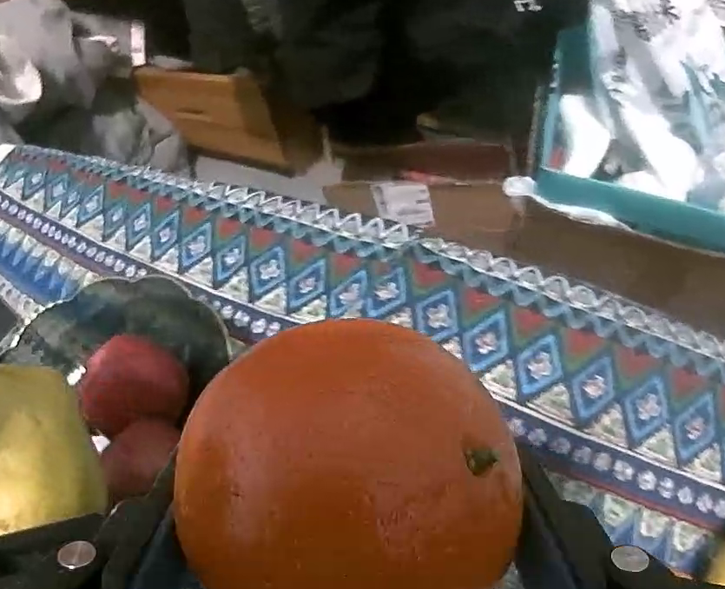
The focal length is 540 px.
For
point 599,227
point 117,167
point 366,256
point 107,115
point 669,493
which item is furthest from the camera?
point 107,115

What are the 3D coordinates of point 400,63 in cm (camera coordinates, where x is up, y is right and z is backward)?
(28.7, 4.8, -62.3)

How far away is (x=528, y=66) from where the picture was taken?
0.538m

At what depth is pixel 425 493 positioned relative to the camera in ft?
0.237

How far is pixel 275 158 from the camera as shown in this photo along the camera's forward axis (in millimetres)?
938

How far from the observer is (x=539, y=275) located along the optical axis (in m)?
0.335

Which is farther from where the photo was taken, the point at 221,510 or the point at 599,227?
the point at 599,227

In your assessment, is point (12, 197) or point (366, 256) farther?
point (12, 197)

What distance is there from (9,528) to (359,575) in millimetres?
113

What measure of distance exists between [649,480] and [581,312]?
113mm

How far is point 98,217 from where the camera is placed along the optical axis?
461 mm

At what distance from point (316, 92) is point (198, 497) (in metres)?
0.560

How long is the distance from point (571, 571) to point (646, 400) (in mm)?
260

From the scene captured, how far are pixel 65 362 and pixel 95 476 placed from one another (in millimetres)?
301

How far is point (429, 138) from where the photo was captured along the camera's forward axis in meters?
0.828

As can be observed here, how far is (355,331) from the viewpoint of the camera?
0.087 m

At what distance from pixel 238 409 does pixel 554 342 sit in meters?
0.274

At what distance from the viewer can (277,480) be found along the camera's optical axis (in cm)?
7.2

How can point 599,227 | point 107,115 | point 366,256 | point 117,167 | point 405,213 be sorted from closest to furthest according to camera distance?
1. point 366,256
2. point 599,227
3. point 117,167
4. point 405,213
5. point 107,115

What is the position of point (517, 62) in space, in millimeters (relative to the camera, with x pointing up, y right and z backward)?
(258, 173, -540)

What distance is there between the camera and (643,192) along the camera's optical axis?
0.399 meters

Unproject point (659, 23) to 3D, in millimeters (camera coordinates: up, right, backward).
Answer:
(264, 287, -414)

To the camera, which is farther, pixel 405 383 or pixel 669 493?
pixel 669 493
